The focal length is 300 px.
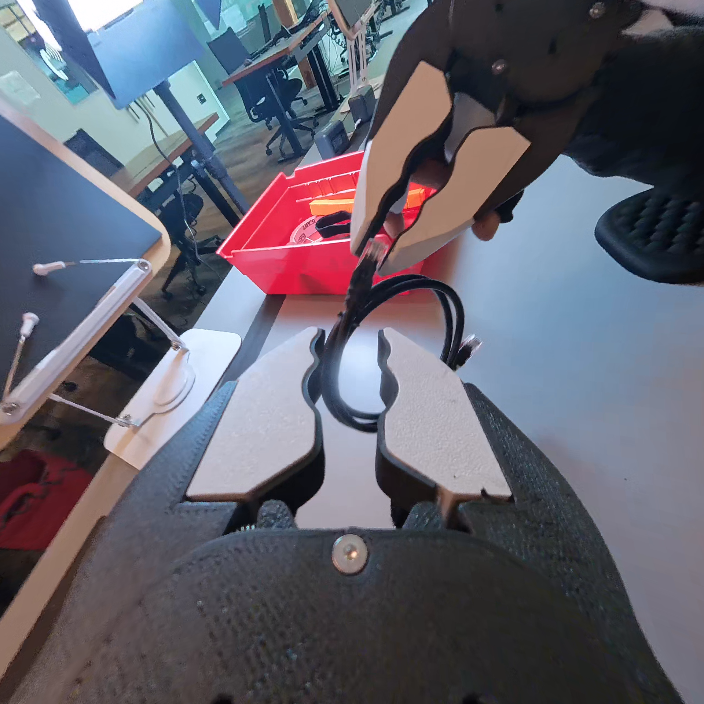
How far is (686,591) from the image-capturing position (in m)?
0.172

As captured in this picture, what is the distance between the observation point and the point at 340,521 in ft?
0.874

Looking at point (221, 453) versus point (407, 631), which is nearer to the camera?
point (407, 631)

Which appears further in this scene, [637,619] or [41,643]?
[41,643]

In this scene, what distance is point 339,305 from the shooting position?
0.430 metres

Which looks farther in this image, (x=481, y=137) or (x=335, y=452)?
(x=335, y=452)

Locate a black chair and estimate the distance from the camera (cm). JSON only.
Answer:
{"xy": [655, 236], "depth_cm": 28.2}

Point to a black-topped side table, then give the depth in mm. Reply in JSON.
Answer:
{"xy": [57, 229], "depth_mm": 324}

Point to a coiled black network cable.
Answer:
(454, 305)

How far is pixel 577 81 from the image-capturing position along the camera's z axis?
0.432 feet

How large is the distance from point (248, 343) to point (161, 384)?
0.158 metres

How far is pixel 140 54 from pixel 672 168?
27.24 inches

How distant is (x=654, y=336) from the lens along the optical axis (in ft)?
0.827

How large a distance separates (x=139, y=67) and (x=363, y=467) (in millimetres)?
674

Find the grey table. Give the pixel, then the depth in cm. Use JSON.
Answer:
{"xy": [570, 418], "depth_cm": 24.3}

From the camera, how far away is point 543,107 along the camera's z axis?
0.138 meters

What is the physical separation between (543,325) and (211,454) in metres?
0.322

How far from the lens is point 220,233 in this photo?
2.708 m

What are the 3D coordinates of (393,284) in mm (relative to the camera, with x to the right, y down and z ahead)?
(25, -40, 175)

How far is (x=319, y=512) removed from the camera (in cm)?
27.8

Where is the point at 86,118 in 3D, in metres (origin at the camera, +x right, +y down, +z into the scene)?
(-3.225, -2.837, 3.590)

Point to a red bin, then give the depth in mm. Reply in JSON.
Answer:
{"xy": [290, 267], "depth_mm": 416}
